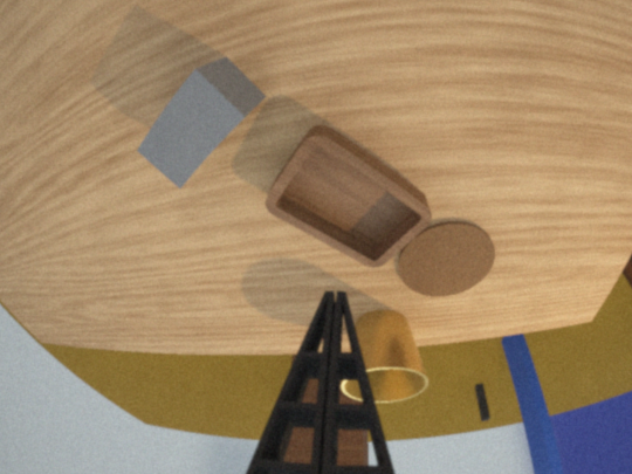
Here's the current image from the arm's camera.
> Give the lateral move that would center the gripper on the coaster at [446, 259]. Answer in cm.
8.3 centimetres right
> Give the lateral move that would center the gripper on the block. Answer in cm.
7.9 centimetres left
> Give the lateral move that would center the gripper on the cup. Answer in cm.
3.2 centimetres right
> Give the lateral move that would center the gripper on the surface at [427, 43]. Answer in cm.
4.8 centimetres right
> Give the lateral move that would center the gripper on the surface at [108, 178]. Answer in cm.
21.3 centimetres left
